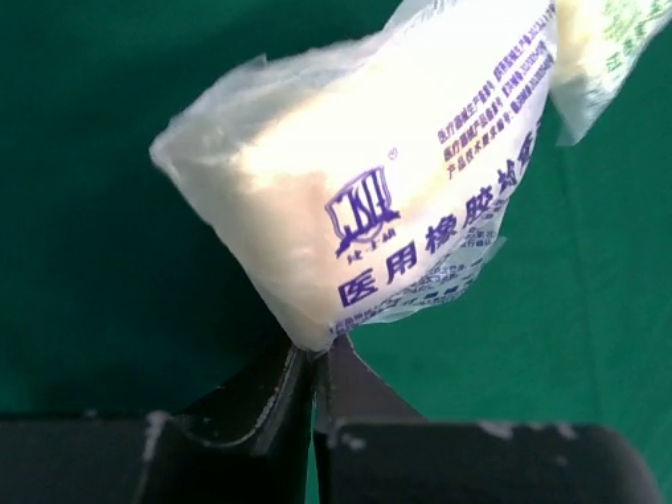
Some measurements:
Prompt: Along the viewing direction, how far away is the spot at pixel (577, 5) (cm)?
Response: 14.9 cm

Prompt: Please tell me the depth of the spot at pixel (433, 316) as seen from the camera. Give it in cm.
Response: 18.2 cm

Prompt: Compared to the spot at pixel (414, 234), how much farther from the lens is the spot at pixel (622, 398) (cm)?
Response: 19.2 cm

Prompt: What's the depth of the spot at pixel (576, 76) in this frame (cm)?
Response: 15.7 cm

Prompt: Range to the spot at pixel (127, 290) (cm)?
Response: 12.0 cm

